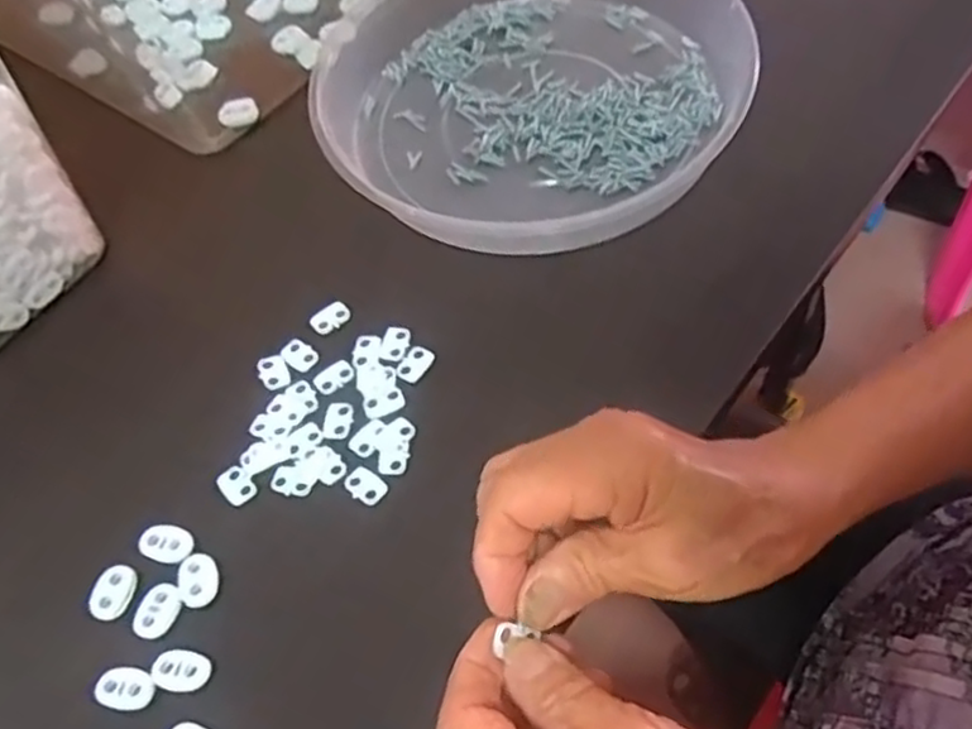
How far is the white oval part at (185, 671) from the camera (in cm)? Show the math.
Edges: (150, 671), (212, 671)
Real size ≈ 2.5 cm
Apparent size = 212 - 150 = 62 px
Focal length ≈ 820 px
Depth = focal length × real size / apparent size = 820 × 2.5 / 62 = 33.1 cm
